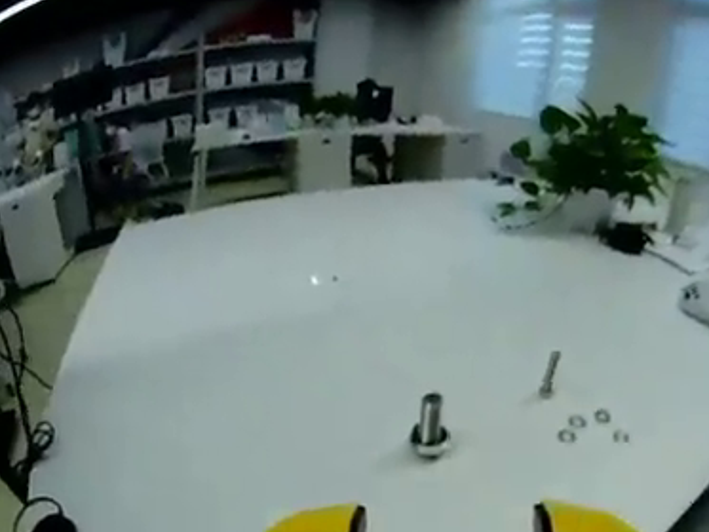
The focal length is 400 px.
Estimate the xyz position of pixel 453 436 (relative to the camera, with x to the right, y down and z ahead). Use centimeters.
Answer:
(9.6, 17.0, 36.9)

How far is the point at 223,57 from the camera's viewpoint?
447.9 cm

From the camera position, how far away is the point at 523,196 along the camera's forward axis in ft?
4.03

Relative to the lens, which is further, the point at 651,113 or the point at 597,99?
the point at 597,99

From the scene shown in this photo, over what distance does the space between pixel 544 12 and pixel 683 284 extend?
10.591 feet

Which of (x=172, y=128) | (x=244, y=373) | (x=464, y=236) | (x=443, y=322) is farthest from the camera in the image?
(x=172, y=128)

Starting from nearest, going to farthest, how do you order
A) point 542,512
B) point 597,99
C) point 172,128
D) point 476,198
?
point 542,512, point 476,198, point 597,99, point 172,128

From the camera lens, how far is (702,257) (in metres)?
0.82

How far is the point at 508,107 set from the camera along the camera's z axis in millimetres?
3399

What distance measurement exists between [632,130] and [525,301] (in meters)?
0.61

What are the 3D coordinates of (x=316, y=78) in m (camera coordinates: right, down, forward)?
(-0.595, -2.440, 4.870)

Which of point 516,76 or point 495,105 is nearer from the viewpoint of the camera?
point 516,76

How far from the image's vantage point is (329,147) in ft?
9.82

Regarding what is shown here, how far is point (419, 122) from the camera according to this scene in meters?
3.59

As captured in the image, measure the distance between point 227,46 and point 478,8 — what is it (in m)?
2.99

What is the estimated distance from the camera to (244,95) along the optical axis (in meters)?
4.73

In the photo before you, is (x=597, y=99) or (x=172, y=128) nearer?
(x=597, y=99)

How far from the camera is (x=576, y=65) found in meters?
2.54

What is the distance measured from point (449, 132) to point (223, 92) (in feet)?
10.00

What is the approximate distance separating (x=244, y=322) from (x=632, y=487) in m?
0.55

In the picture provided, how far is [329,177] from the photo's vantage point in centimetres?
307.4

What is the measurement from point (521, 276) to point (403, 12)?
5393 mm

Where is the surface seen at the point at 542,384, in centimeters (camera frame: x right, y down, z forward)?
(21.3, 13.4, 40.9)
